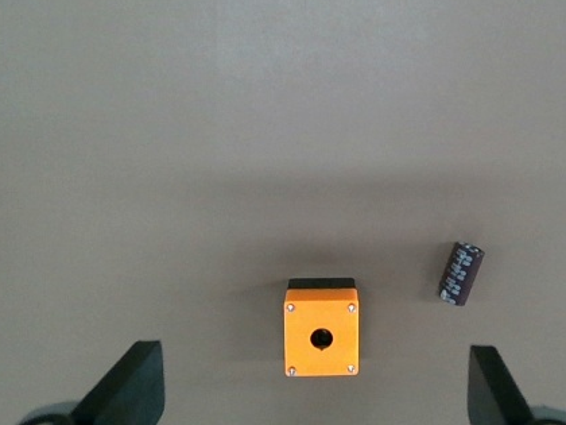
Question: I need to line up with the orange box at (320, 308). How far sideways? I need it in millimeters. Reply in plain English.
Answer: The lateral move that lines the hand up with the orange box is 20 millimetres left.

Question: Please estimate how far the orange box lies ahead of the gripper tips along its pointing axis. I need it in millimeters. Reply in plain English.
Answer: The along-axis distance from the fingertips to the orange box works out to 328 millimetres.

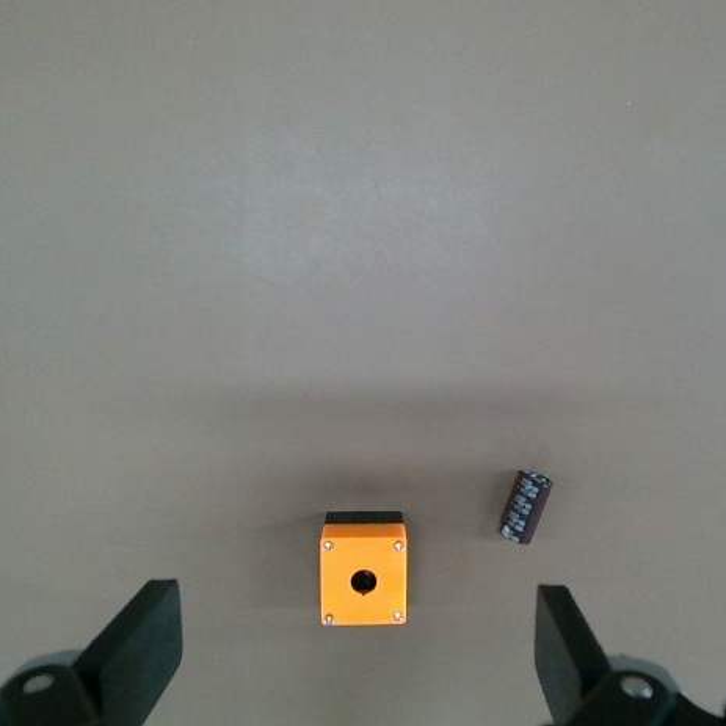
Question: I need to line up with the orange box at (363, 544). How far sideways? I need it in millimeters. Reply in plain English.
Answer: The lateral move that lines the hand up with the orange box is 20 millimetres left.

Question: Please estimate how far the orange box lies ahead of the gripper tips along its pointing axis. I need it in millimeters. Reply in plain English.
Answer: The along-axis distance from the fingertips to the orange box works out to 329 millimetres.

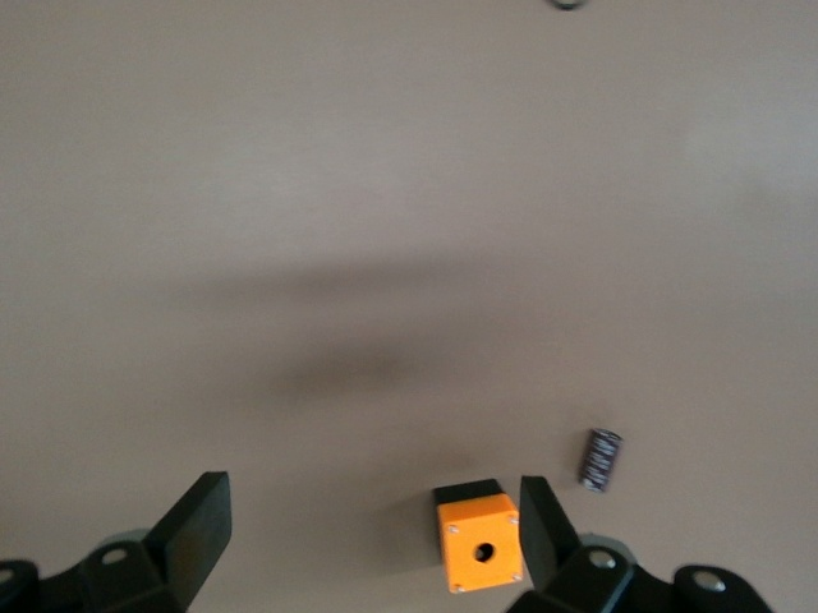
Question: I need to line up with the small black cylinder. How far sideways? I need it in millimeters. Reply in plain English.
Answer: The lateral move that lines the hand up with the small black cylinder is 216 millimetres right.

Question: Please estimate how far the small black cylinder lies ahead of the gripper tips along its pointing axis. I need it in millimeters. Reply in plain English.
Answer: The along-axis distance from the fingertips to the small black cylinder works out to 341 millimetres.

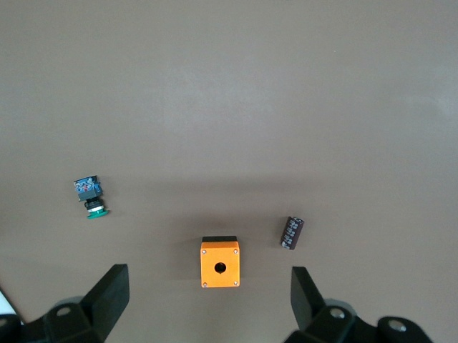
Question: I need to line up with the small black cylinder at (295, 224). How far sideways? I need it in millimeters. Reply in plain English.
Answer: The lateral move that lines the hand up with the small black cylinder at (295, 224) is 142 millimetres right.

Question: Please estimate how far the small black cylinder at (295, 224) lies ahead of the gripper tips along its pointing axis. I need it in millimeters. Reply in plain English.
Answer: The along-axis distance from the fingertips to the small black cylinder at (295, 224) works out to 376 millimetres.

